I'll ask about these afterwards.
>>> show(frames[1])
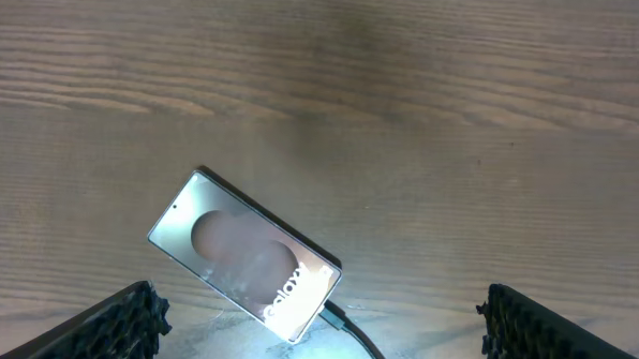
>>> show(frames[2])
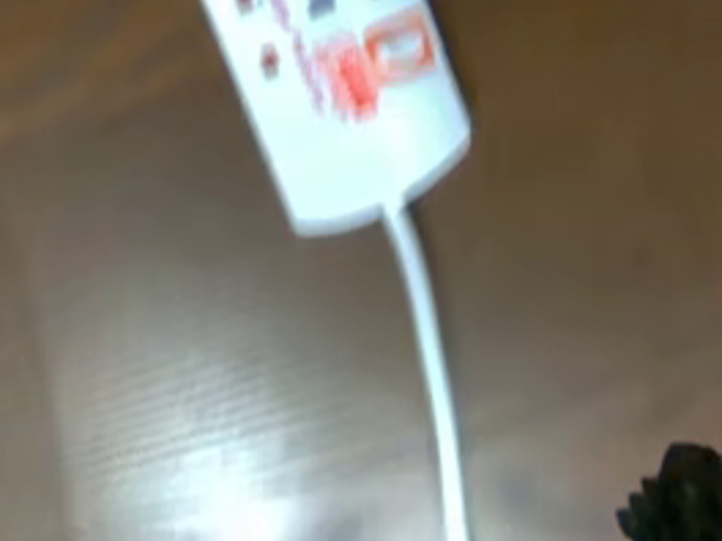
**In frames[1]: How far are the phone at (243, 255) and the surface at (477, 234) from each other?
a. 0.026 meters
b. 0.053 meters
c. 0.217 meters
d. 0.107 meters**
c. 0.217 meters

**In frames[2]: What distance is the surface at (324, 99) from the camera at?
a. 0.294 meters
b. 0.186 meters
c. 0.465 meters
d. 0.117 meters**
a. 0.294 meters

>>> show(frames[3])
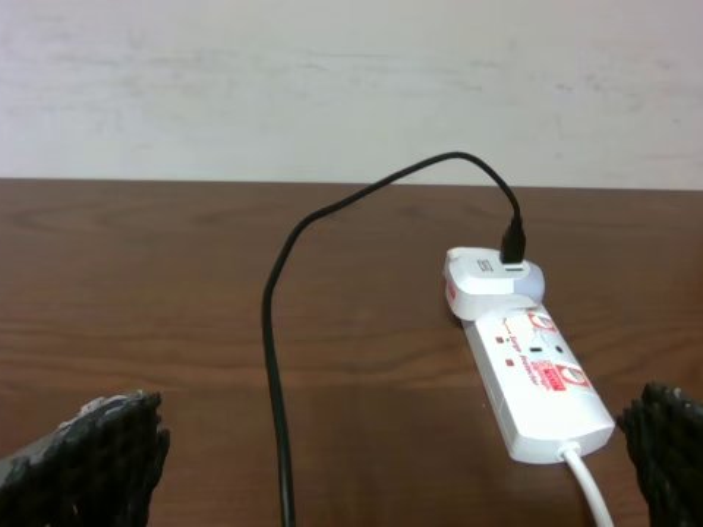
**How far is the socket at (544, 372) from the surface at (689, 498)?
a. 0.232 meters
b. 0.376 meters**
a. 0.232 meters

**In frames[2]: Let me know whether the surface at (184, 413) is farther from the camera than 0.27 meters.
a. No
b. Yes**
b. Yes

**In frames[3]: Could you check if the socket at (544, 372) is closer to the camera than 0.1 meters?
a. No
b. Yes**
a. No

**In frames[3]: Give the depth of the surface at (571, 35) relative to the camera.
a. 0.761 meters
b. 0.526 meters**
b. 0.526 meters

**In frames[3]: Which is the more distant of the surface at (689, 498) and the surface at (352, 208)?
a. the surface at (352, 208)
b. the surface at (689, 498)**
a. the surface at (352, 208)

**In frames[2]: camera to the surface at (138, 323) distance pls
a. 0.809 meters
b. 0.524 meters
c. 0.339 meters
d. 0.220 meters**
c. 0.339 meters

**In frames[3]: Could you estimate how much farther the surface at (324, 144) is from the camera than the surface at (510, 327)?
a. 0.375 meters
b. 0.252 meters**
b. 0.252 meters

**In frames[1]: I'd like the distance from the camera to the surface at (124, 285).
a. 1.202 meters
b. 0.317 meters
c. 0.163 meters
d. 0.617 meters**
b. 0.317 meters

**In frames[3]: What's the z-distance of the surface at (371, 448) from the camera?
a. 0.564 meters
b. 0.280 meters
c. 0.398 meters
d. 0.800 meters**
b. 0.280 meters

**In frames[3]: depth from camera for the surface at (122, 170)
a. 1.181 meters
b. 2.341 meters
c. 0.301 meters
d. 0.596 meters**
d. 0.596 meters

